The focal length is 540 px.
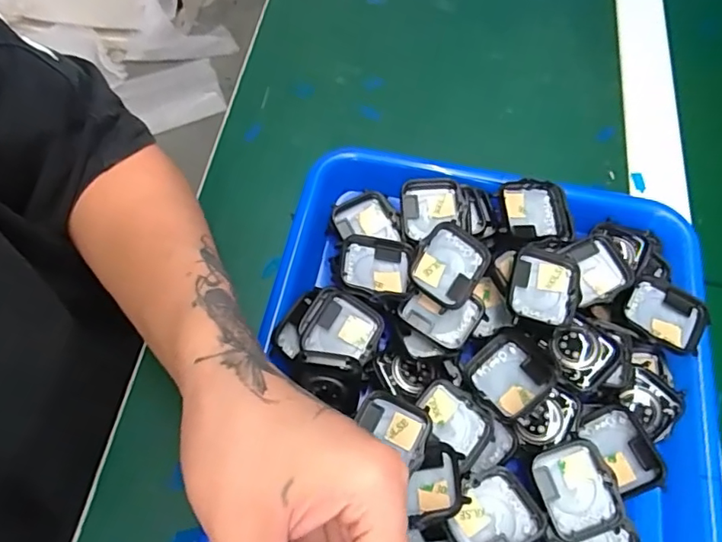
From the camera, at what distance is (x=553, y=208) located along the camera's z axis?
338 mm

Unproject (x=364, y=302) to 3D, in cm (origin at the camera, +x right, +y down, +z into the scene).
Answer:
(0.2, 1.8, 30.1)

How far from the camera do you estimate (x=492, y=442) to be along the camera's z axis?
0.29 metres

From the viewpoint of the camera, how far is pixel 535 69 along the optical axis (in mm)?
428

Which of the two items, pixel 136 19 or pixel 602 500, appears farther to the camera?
pixel 136 19

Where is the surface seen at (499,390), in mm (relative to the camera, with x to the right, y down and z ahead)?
(75, 64, 288)

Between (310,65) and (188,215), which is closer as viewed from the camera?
(188,215)

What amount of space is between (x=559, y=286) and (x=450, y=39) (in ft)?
0.81

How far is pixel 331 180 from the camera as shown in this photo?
1.180 ft

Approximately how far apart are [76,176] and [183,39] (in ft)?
4.07

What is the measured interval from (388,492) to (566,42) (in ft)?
1.33

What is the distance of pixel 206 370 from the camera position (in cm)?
20.9

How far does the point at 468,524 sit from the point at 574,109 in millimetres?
317

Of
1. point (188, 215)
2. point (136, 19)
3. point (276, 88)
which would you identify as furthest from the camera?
point (136, 19)

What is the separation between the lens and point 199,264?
25.9 cm

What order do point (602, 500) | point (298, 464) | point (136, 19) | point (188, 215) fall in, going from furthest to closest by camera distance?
point (136, 19), point (188, 215), point (602, 500), point (298, 464)

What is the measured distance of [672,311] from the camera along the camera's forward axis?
0.31m

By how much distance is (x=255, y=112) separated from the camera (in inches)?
16.10

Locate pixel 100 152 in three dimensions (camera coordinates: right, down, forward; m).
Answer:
(-0.151, -0.069, 0.310)

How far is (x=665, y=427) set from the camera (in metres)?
0.29

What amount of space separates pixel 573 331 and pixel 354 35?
30.3 centimetres

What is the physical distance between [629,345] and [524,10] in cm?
30.2

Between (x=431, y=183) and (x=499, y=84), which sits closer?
(x=431, y=183)
